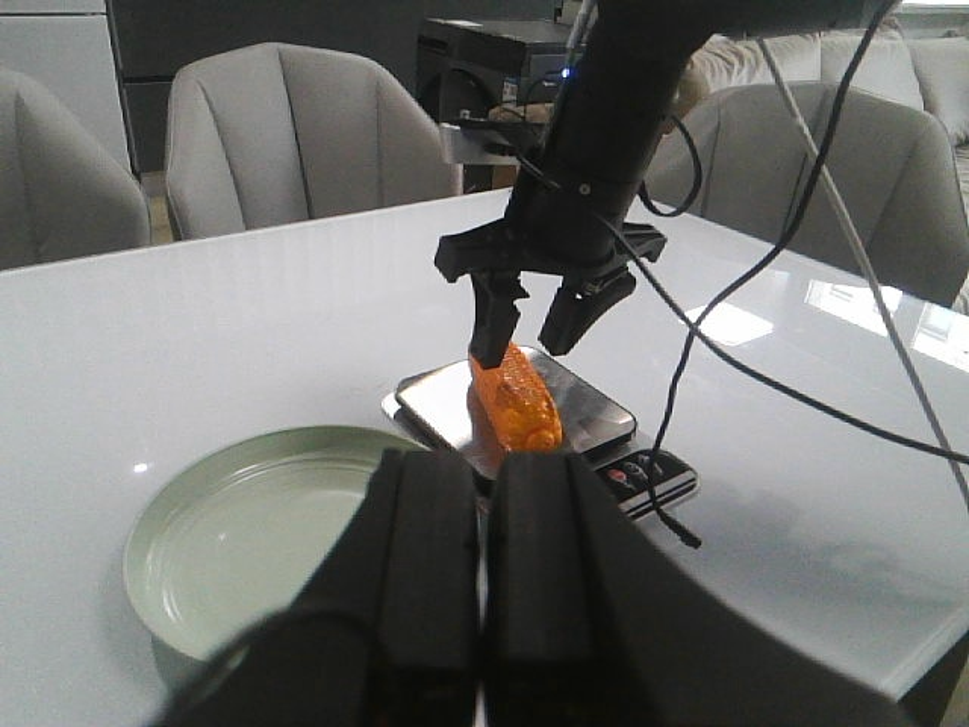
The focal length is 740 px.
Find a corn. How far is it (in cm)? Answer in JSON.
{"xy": [520, 406], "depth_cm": 47.4}
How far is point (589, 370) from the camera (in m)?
0.675
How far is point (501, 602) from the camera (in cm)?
7.9
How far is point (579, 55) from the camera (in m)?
0.383
